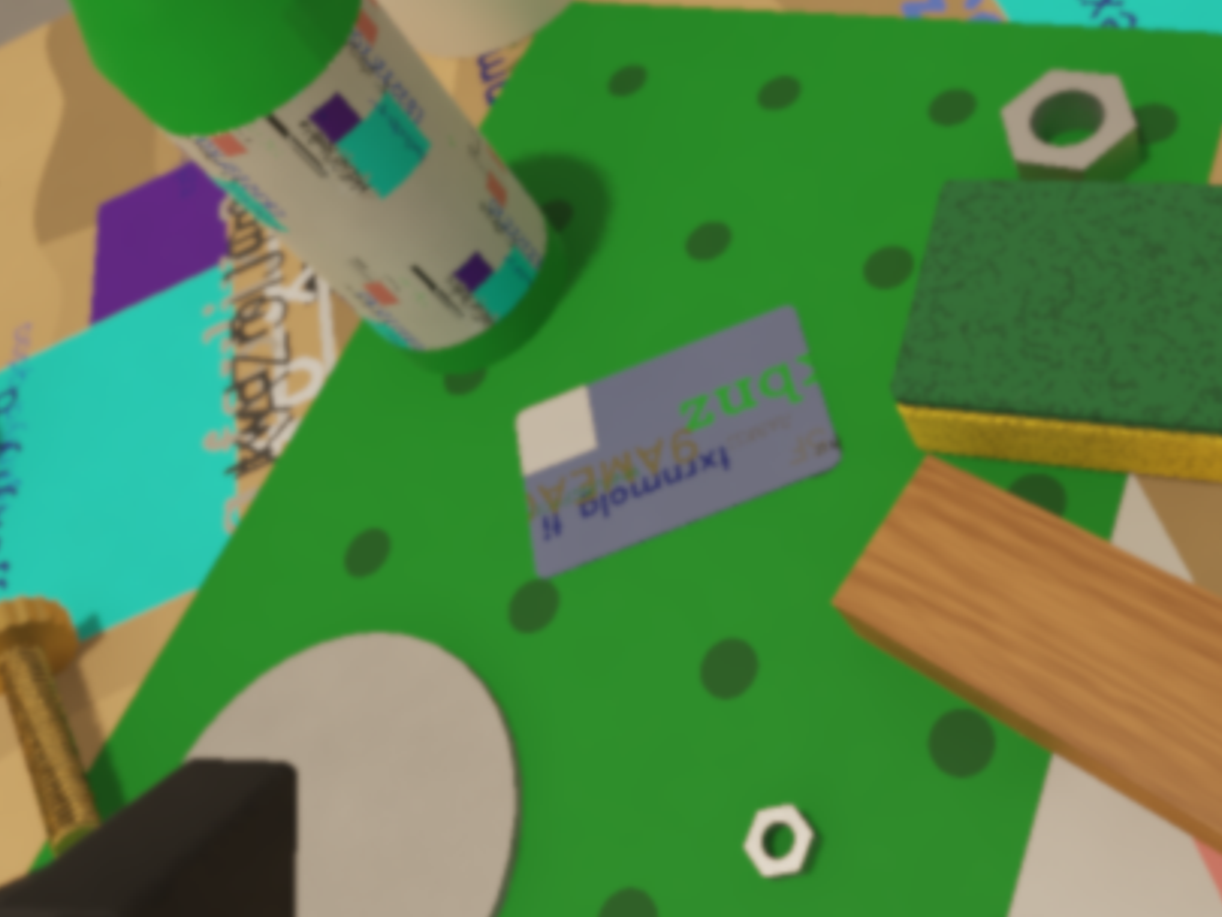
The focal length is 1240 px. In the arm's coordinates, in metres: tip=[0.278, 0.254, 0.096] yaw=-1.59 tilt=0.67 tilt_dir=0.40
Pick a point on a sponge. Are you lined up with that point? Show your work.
Sponge: pixel (1142, 327)
Going straight down, the gripper lands: below the picture
Error right in the picture ≈ 0.031 m
Error up in the picture ≈ 0.139 m
Picture right, in the arm's axes = (cos(yaw), sin(yaw)) = (cos(-1.59), sin(-1.59)) = (-0.019, -1.000)
Picture up, in the arm's axes = (-sin(yaw), cos(yaw)) = (1.000, -0.019)
Move = error right * picture right + error up * picture up = 0.031 * (-0.019, -1.000) + 0.139 * (1.000, -0.019) = (0.138, -0.034) m
Goal = tip + move = (0.278, 0.254) + (0.138, -0.034) = (0.416, 0.220) m
Length of the move = sqrt(0.138^2 + (-0.034)^2) = 0.142 m
Lined up (within 0.02 m)? 0.142 >= 0.02, so no
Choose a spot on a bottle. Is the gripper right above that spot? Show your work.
Bottle: pixel (267, 58)
Going straight down, the gripper lands: below the picture
Error right in the picture ≈ -0.145 m
Error up in the picture ≈ 0.181 m
Picture right, in the arm's axes = (cos(yaw), sin(yaw)) = (cos(-1.59), sin(-1.59)) = (-0.019, -1.000)
Picture up, in the arm's axes = (-sin(yaw), cos(yaw)) = (1.000, -0.019)
Move = error right * picture right + error up * picture up = -0.145 * (-0.019, -1.000) + 0.181 * (1.000, -0.019) = (0.184, 0.142) m
Goal = tip + move = (0.278, 0.254) + (0.184, 0.142) = (0.462, 0.396) m
Length of the move = sqrt(0.184^2 + 0.142^2) = 0.232 m
Lined up (within 0.02 m)? 0.232 >= 0.02, so no
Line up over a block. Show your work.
Block: pixel (1145, 674)
Going straight down, the gripper lands: below the picture
Error right in the picture ≈ 0.023 m
Error up in the picture ≈ 0.063 m
Picture right, in the arm's axes = (cos(yaw), sin(yaw)) = (cos(-1.59), sin(-1.59)) = (-0.019, -1.000)
Picture up, in the arm's axes = (-sin(yaw), cos(yaw)) = (1.000, -0.019)
Move = error right * picture right + error up * picture up = 0.023 * (-0.019, -1.000) + 0.063 * (1.000, -0.019) = (0.063, -0.024) m
Goal = tip + move = (0.278, 0.254) + (0.063, -0.024) = (0.341, 0.230) m
Length of the move = sqrt(0.063^2 + (-0.024)^2) = 0.067 m
Lined up already (within 0.02 m)? 0.067 >= 0.02, so no
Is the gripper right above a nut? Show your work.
Nut: pixel (764, 837)
Going straight down, the gripper lands: below the picture
Error right in the picture ≈ -0.061 m
Error up in the picture ≈ 0.039 m
Picture right, in the arm's axes = (cos(yaw), sin(yaw)) = (cos(-1.59), sin(-1.59)) = (-0.019, -1.000)
Picture up, in the arm's axes = (-sin(yaw), cos(yaw)) = (1.000, -0.019)
Move = error right * picture right + error up * picture up = -0.061 * (-0.019, -1.000) + 0.039 * (1.000, -0.019) = (0.040, 0.060) m
Goal = tip + move = (0.278, 0.254) + (0.040, 0.060) = (0.318, 0.314) m
Length of the move = sqrt(0.040^2 + 0.060^2) = 0.072 m
Lined up (within 0.02 m)? 0.072 >= 0.02, so no
